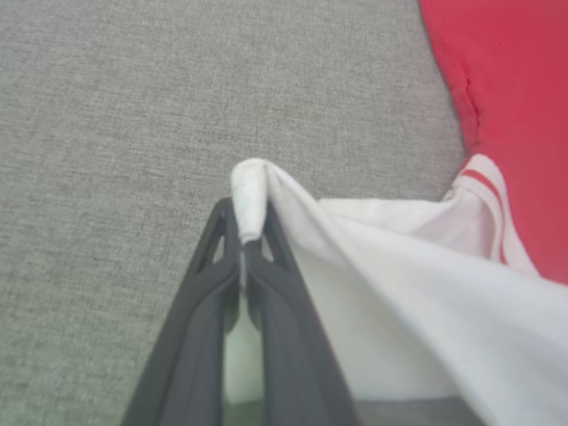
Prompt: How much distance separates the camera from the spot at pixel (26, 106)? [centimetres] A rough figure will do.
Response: Estimated at 14 centimetres.

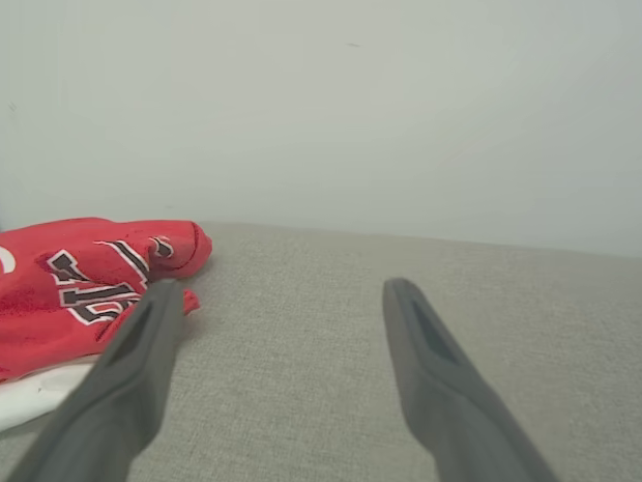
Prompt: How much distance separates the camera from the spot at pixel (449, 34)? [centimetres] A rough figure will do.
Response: Estimated at 58 centimetres.

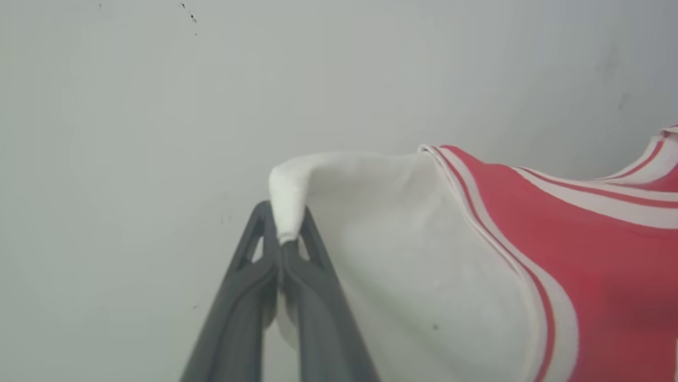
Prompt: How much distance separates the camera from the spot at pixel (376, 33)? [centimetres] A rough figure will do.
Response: Estimated at 50 centimetres.

